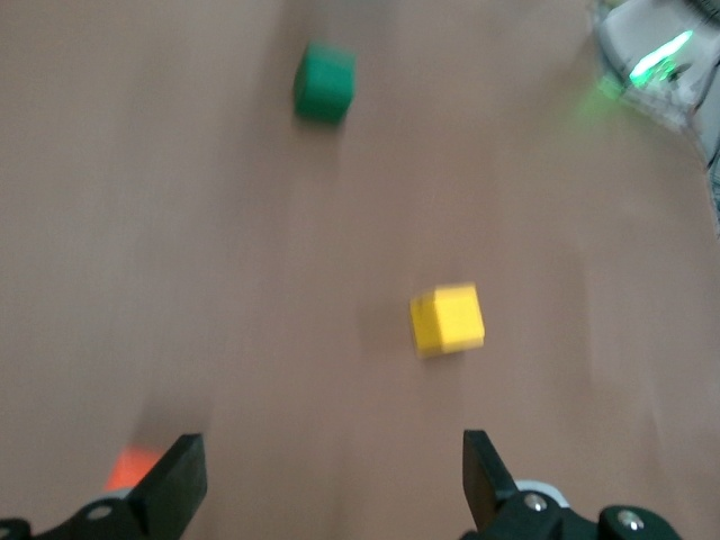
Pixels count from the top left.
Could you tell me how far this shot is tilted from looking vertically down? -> 28°.
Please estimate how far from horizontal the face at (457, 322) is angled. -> 2°.
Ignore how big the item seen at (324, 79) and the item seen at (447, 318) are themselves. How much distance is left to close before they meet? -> 20 cm.
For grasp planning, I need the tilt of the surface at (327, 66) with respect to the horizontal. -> 1°.
